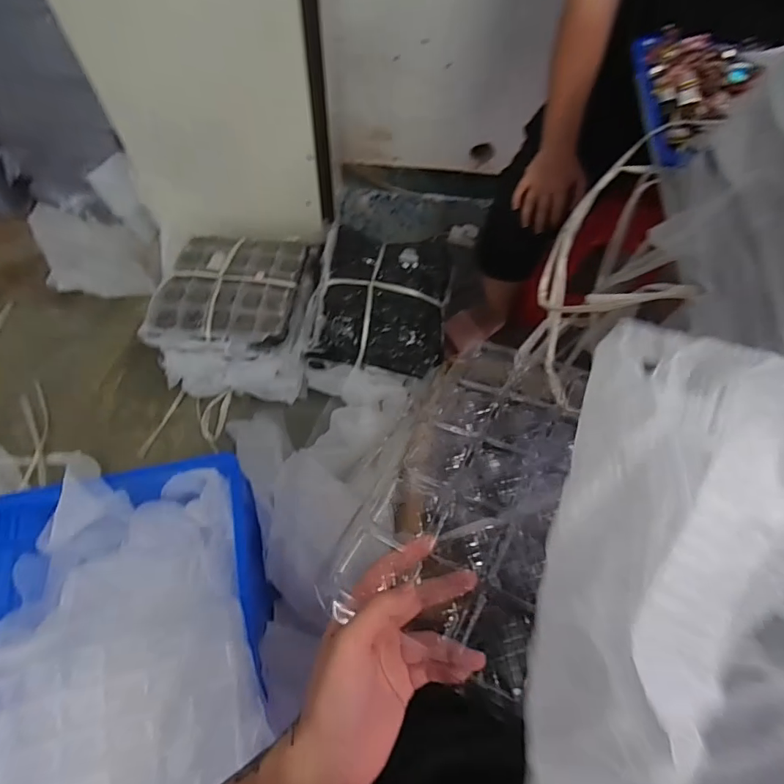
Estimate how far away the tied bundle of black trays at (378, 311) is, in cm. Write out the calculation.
Opposite edges: (341, 224), (321, 369)
Actual span ~ 34.7 cm
Span in the image = sqrt((341 - 321)**2 + (369 - 224)**2) = 146 px
Focal length ~ 460 px
Depth = focal length * actual span / span in the image = 460 * 34.7 / 146 = 109.3 cm
